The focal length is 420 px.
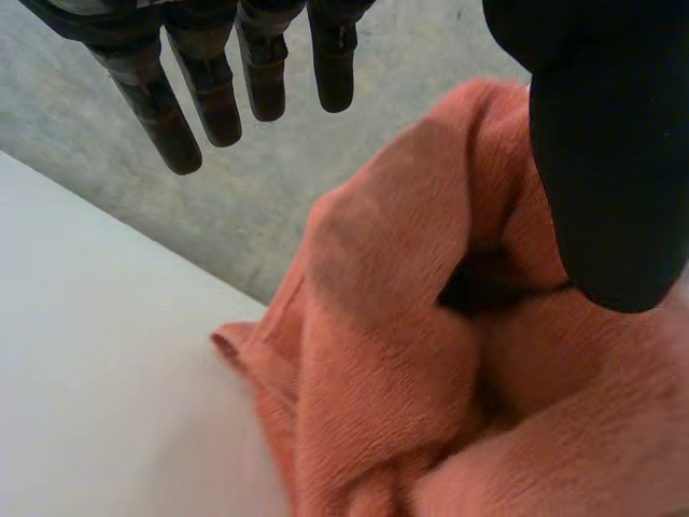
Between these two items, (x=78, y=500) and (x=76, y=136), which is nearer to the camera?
(x=78, y=500)

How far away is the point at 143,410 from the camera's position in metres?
0.212

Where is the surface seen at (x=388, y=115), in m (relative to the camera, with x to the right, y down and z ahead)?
(0.044, -0.151, 0.434)

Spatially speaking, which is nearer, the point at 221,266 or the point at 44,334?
the point at 44,334

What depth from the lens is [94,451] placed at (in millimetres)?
177

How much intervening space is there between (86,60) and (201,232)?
194 mm

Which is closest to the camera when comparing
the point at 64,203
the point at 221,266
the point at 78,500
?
the point at 78,500

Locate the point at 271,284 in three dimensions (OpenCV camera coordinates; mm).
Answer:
(-79, 24, 455)

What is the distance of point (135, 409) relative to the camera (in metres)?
0.210

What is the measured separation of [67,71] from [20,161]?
0.326ft

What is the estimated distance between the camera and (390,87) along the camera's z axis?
43.0cm

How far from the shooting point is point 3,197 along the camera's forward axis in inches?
12.73

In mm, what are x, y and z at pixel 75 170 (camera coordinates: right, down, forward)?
(-270, -91, 419)

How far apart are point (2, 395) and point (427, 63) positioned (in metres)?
0.427

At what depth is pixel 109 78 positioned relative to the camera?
40.6cm

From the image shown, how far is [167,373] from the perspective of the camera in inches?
9.80

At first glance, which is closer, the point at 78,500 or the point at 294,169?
the point at 78,500

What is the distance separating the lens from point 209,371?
0.898 ft

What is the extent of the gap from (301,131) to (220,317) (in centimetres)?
20.3

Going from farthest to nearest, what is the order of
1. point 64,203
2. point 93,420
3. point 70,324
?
point 64,203 → point 70,324 → point 93,420

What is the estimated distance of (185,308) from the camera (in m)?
0.335

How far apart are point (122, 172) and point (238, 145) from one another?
0.393 ft

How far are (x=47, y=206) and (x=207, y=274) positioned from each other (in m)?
0.146
